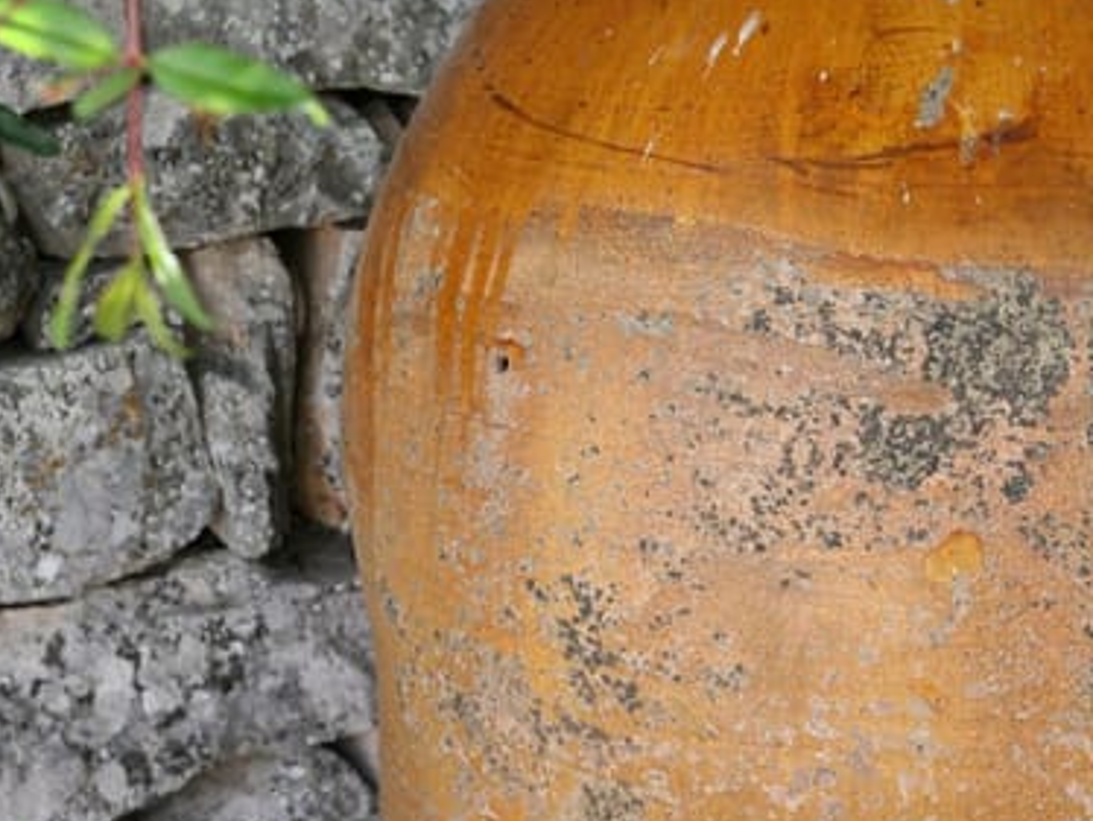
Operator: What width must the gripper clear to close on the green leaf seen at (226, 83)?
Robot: 0.02m
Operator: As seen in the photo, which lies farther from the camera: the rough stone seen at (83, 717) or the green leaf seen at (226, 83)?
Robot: the rough stone
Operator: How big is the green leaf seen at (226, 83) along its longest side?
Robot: 0.05m
